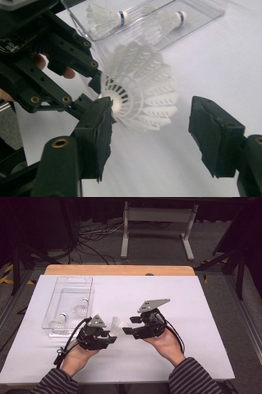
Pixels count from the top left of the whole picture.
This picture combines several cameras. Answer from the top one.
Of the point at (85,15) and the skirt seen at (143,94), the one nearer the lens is the skirt seen at (143,94).
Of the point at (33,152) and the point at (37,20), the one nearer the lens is the point at (37,20).
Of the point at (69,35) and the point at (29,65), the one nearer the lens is the point at (29,65).
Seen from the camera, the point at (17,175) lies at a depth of 6 cm.
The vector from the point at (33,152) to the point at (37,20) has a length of 18 cm.
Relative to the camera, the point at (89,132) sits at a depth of 7 cm.
